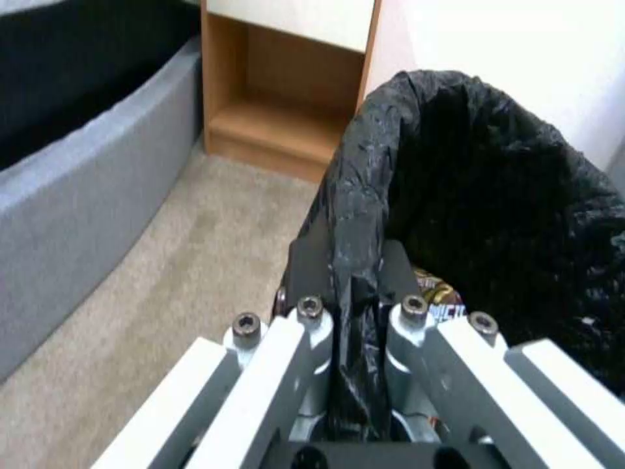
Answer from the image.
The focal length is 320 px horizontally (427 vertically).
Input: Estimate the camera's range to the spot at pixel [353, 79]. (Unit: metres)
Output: 1.017 m or so.
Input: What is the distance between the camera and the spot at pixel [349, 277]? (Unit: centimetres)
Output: Around 9.7 cm.
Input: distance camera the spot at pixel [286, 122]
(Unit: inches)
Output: Around 36.3 in.
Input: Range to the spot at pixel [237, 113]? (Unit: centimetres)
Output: 91.0 cm.
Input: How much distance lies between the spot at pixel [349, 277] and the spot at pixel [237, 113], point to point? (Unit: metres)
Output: Somewhere around 0.886 m.
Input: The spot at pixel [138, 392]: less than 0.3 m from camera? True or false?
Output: false
